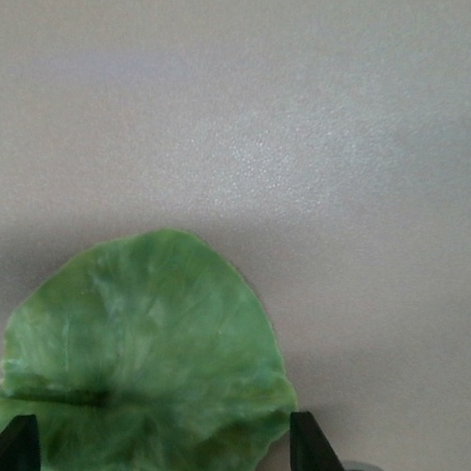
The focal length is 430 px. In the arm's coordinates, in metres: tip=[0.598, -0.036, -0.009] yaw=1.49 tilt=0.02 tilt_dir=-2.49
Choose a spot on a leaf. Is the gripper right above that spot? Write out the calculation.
Leaf: at (143, 360)
Where the gripper would land: (165, 419)
Error right in the image ≈ -0.007 m
Error up in the image ≈ 0.026 m
Image right, in the arm's axes = (cos(yaw), sin(yaw)) = (cos(1.49), sin(1.49)) = (0.081, 0.997)
Image up, in the arm's axes = (-sin(yaw), cos(yaw)) = (-0.997, 0.081)
Move = error right · image right + error up · image up = -0.007 · (0.081, 0.997) + 0.026 · (-0.997, 0.081) = (-0.026, -0.005) m
Target = tip + move = (0.598, -0.036) + (-0.026, -0.005) = (0.572, -0.041) m
Length of the move = √((-0.026)² + (-0.005)²) = 0.026 m
Lined up (within 0.02 m)? 0.026 ≥ 0.02, so no
